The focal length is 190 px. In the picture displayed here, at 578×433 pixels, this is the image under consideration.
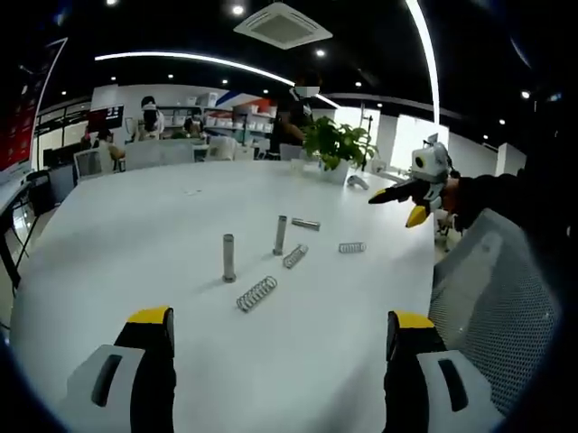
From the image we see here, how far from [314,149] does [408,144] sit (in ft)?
13.701

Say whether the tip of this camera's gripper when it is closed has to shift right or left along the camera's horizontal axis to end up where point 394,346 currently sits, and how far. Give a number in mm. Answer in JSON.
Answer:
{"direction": "right", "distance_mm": 47}

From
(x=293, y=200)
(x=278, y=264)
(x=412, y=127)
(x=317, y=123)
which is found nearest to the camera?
(x=278, y=264)

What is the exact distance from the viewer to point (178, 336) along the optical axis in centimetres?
12.8

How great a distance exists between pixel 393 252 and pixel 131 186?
31.02 inches

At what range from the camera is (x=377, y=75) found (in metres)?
2.689

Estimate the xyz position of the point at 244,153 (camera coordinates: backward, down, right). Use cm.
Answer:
(-310.6, -121.7, -73.9)

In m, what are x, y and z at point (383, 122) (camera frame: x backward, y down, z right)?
(-3.909, -2.586, 2.451)

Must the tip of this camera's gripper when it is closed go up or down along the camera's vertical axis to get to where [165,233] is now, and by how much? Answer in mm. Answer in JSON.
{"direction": "up", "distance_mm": 43}

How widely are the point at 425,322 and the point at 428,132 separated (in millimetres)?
5018

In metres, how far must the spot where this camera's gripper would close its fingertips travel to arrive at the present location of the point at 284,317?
0.069

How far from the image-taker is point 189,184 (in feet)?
1.859

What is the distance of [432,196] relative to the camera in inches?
10.88

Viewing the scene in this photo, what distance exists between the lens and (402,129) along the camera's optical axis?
3632 mm

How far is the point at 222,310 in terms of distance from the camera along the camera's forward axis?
168mm

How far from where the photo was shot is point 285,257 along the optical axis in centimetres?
27.0

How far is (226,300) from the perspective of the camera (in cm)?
18.1

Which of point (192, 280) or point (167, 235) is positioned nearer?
point (192, 280)

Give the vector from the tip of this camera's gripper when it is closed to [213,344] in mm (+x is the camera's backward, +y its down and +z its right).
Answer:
(-16, 44, -66)

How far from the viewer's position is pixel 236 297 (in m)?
0.189

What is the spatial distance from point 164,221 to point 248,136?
4240 mm

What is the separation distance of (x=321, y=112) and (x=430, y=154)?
5.729m

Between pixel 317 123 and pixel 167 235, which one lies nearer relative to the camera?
pixel 167 235

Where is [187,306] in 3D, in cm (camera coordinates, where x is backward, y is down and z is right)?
(-16.2, 8.3, -10.1)

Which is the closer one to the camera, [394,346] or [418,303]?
[394,346]

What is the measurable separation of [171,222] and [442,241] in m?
3.647

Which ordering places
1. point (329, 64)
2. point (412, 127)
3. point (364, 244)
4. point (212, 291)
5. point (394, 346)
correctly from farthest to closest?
point (412, 127) > point (329, 64) > point (364, 244) > point (212, 291) > point (394, 346)
